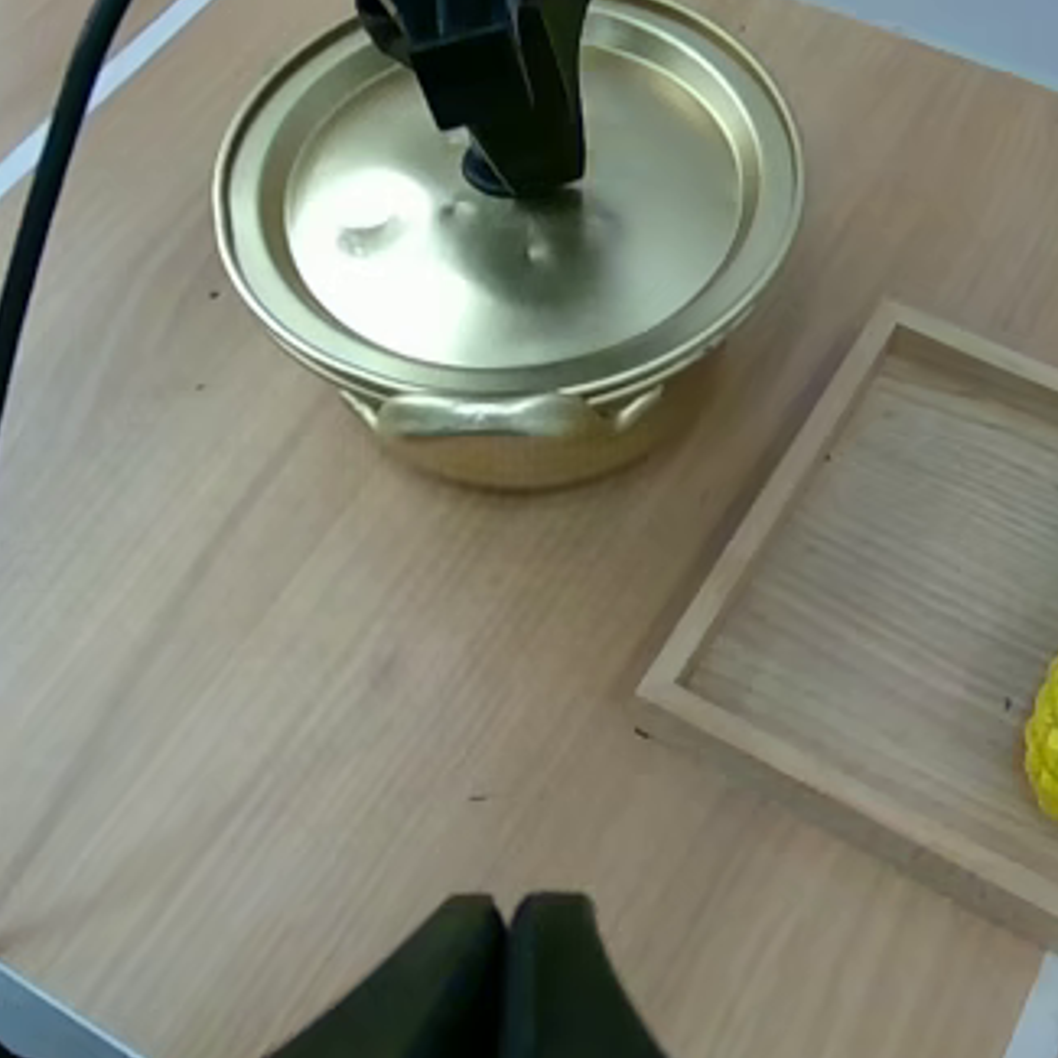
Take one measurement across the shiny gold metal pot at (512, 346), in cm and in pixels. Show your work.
Physical size ≈ 15.8 cm
Edge pixels: (239, 287), (799, 201)
Size in pixels = √((799 − 239)² + (287 − 201)²) = 567 px
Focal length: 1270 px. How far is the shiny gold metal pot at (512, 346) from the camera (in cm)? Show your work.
Distance from the camera = focal length × physical size ÷ size in pixels = 1270 × 15.8 ÷ 567 = 35.4 cm
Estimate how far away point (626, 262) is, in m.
0.348
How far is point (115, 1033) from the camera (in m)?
0.325
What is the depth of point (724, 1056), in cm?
32.1
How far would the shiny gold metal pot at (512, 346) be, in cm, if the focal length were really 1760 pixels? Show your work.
Distance from the camera = focal length × physical size ÷ size in pixels = 1760 × 15.8 ÷ 567 = 49.0 cm
